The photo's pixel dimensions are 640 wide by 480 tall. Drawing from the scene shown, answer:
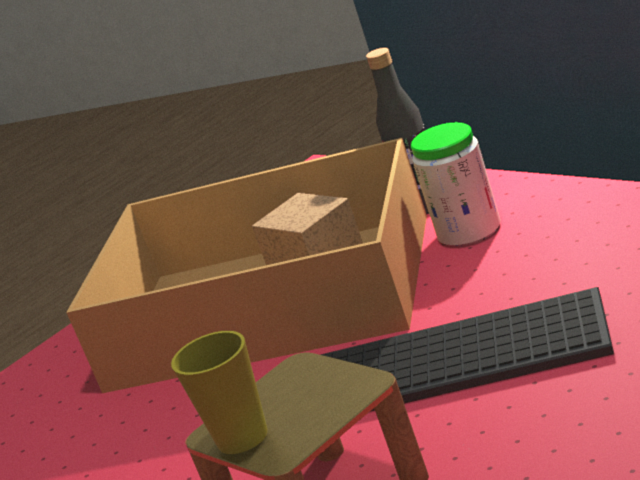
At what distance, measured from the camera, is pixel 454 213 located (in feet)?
5.98

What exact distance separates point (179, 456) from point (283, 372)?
0.22 meters

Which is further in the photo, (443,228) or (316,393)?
(443,228)

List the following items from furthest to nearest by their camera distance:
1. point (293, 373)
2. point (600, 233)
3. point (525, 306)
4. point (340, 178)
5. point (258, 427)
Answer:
point (340, 178), point (600, 233), point (525, 306), point (293, 373), point (258, 427)

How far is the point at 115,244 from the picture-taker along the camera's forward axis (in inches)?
75.98

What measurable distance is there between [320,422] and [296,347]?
38.6 centimetres

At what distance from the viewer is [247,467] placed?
4.336 ft

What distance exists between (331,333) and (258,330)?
8.8cm

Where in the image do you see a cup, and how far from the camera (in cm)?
(223,389), 131.1 cm

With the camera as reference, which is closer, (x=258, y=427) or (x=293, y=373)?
(x=258, y=427)

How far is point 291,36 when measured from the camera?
19.038ft

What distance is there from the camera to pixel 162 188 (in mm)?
5167

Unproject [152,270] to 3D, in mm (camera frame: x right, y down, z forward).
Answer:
(-236, 43, 2036)

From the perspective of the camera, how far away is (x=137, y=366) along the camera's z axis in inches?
69.95

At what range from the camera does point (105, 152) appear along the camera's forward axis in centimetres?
573.1

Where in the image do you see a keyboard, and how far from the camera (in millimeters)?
[490, 346], 1576 millimeters

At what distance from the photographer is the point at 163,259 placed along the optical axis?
6.707 feet

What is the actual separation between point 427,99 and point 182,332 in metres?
0.77

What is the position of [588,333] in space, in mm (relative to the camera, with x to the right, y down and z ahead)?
(286, 100, 1538)
